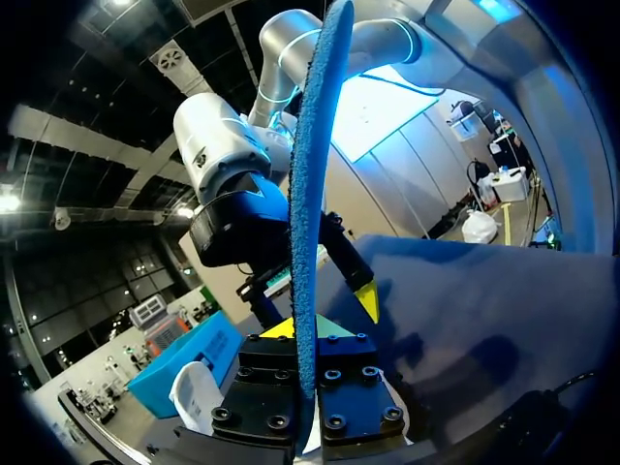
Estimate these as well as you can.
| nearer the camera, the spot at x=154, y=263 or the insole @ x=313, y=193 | The insole @ x=313, y=193. |
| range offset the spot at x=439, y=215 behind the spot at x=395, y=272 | 5.5 feet. |
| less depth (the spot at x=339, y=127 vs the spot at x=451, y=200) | The spot at x=339, y=127. |
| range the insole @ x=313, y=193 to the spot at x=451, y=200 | 9.0 feet. |
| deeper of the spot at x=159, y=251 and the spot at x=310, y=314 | The spot at x=159, y=251. |
